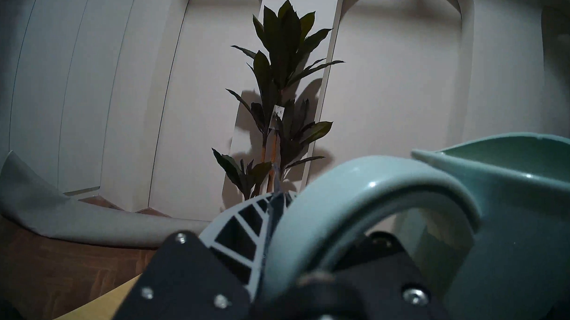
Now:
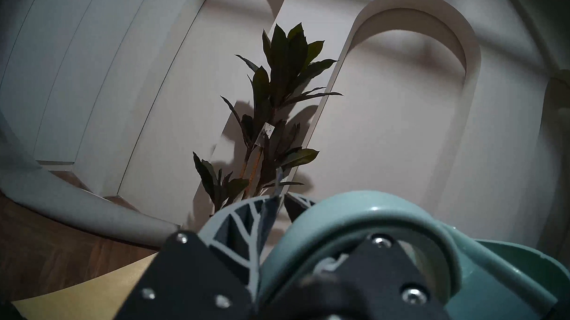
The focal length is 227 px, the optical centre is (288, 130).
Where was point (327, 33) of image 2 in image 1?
[316, 4]
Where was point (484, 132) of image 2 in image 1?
[491, 70]
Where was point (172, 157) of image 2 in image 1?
[192, 159]
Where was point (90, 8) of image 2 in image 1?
[80, 34]
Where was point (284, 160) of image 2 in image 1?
[301, 137]
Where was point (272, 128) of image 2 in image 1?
[282, 109]
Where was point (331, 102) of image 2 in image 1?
[334, 72]
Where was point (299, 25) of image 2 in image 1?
[287, 2]
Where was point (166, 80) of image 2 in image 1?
[170, 88]
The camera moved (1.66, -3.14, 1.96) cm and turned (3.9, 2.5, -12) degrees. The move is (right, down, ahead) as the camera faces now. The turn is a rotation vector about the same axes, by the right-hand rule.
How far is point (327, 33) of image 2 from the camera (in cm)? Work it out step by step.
In image 1: (316, 4)
Lens distortion: small
With the camera's turn undone = (316, 4) rotated by (-3.9, -2.5, 12) degrees = (328, 31)
Shift in y = 31 - 33 = -2 px, too small to triangulate
Estimated depth ≈ 139.1 cm
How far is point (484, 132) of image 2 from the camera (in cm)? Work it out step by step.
In image 1: (491, 70)
Lens distortion: too large to triangulate
Estimated depth ≈ 112.9 cm
